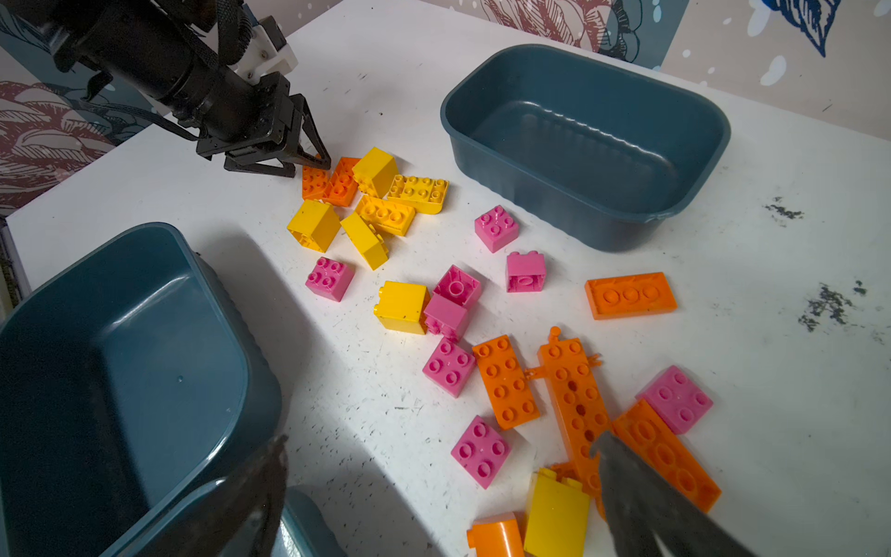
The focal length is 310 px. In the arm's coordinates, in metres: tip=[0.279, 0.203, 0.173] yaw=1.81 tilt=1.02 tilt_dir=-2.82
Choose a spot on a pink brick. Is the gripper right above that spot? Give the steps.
Pink brick: at (479, 450)
Spot straight below the gripper: (468, 465)
Gap right in the picture ≈ 0.008 m
Gap up in the picture ≈ 0.008 m
Picture right, in the arm's axes = (cos(yaw), sin(yaw)) = (cos(1.81), sin(1.81)) = (-0.237, 0.972)
Picture up, in the arm's axes = (-sin(yaw), cos(yaw)) = (-0.972, -0.237)
Move = gap right × picture right + gap up × picture up = 0.008 × (-0.237, 0.972) + 0.008 × (-0.972, -0.237) = (-0.010, 0.006) m
Target = tip + move = (0.279, 0.203) + (-0.010, 0.006) = (0.269, 0.209) m
Distance to move = √((-0.010)² + 0.006²) = 0.012 m
Lined up (within 0.02 m)? 0.012 < 0.02, so yes
